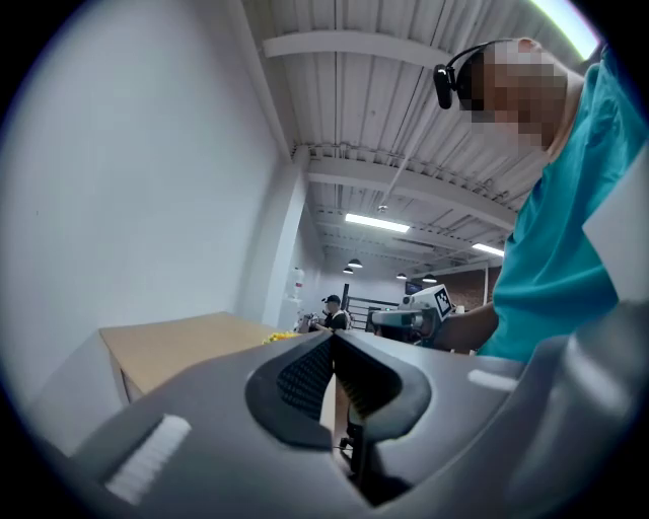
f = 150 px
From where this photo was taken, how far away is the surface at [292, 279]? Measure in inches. 90.3 inches.
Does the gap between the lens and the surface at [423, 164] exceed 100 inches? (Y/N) N.
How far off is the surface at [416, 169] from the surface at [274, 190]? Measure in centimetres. 198.4 centimetres.
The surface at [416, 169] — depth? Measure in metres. 1.859 metres.
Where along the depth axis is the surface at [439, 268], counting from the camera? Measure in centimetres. 499.7 centimetres.
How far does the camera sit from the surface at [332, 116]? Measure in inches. 53.2 inches.
